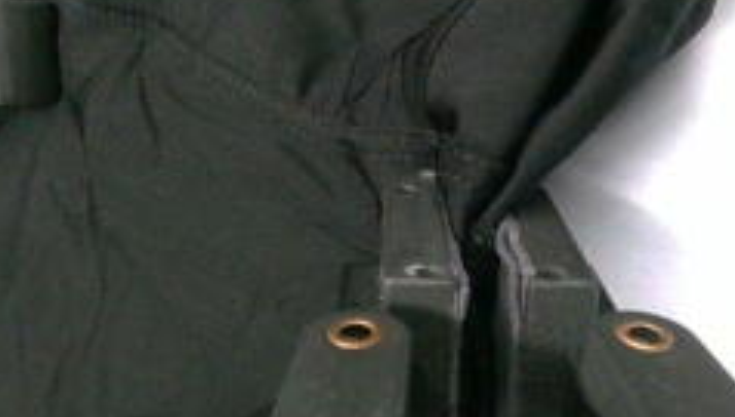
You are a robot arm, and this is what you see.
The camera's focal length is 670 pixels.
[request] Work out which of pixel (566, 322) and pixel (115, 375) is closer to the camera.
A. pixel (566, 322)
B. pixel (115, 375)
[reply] A
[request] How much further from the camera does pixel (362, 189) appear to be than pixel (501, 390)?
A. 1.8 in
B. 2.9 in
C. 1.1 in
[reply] A
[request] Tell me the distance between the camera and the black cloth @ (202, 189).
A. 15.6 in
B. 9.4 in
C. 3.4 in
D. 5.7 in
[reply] D
